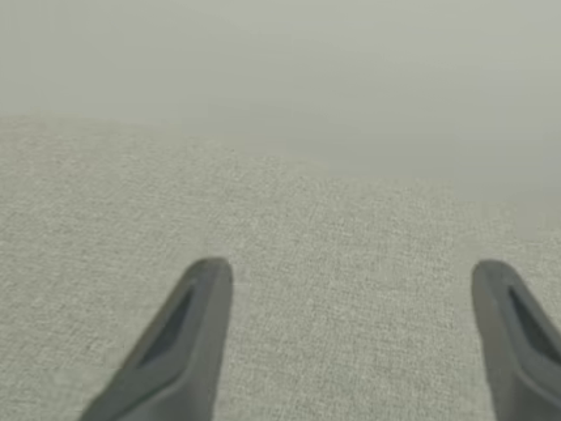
Which of these is closer to the viewer: the surface at (534, 100) or the surface at (463, 217)?
The surface at (463, 217)
Judging from the image, how far is the surface at (514, 310) from the surface at (238, 72) in mm?
About 705 mm
Give the depth of the surface at (0, 315) relative to the camera. Use mm.
About 281 mm
Any idea how far the surface at (0, 315) is from the surface at (463, 217) in mm?
About 255 mm
distance camera the surface at (234, 391)
Use mm.
About 246 mm
